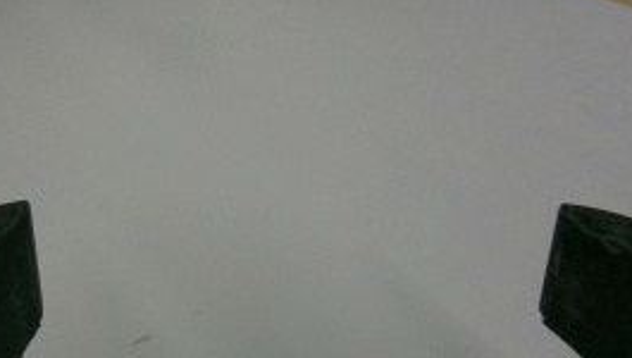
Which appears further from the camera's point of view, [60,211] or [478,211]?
[478,211]

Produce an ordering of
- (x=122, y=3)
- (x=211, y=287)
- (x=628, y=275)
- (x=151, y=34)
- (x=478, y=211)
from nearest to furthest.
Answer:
(x=628, y=275), (x=211, y=287), (x=478, y=211), (x=151, y=34), (x=122, y=3)

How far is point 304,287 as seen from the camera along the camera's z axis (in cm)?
17.4

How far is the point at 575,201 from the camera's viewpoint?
22.7cm

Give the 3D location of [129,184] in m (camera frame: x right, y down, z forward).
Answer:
(-0.072, 0.002, 0.193)

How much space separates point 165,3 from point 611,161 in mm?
246

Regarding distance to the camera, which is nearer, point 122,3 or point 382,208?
point 382,208

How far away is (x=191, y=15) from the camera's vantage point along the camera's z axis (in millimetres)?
296

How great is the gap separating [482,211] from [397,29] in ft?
0.474

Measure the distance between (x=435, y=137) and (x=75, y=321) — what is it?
17.0 centimetres

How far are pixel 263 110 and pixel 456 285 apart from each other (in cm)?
11.3

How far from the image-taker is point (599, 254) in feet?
0.284

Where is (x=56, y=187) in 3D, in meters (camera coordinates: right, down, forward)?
(-0.099, 0.003, 0.186)

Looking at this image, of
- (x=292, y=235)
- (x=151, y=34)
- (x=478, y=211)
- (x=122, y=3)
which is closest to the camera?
(x=292, y=235)

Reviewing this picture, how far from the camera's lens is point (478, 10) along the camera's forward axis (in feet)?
1.149

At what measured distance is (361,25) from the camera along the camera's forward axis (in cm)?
31.4

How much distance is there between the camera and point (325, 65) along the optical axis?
276 mm

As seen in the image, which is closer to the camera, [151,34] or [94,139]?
[94,139]

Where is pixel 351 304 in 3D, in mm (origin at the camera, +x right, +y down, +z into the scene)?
(11, 41, 172)

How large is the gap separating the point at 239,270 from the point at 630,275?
0.118m

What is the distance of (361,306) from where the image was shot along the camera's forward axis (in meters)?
0.172

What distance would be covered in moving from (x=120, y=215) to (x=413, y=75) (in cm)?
17.1

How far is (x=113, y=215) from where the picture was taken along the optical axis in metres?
0.181
